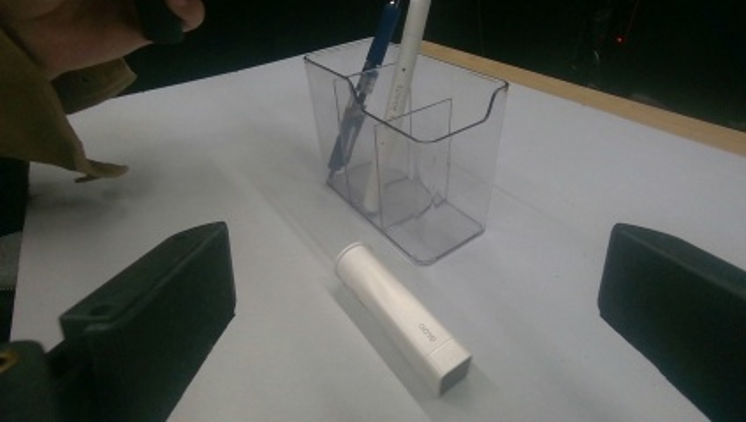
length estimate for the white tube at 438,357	88 millimetres.
